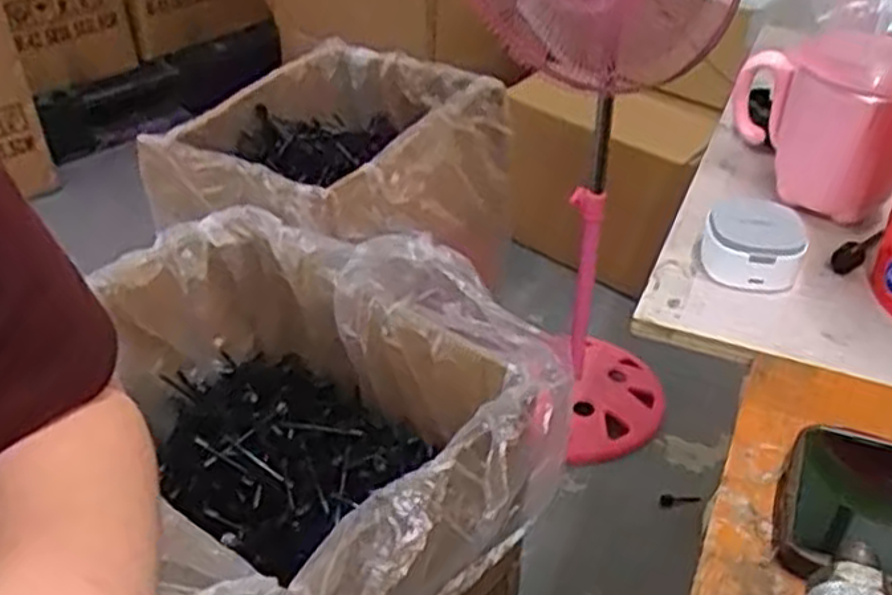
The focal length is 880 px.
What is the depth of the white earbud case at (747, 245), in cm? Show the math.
Edge pixels: (698, 246), (808, 245)
Actual span ~ 6.1 cm
Span in the image = sqrt((808 - 698)**2 + (246 - 245)**2) = 110 px
Depth = focal length * actual span / span in the image = 880 * 6.1 / 110 = 48.8 cm
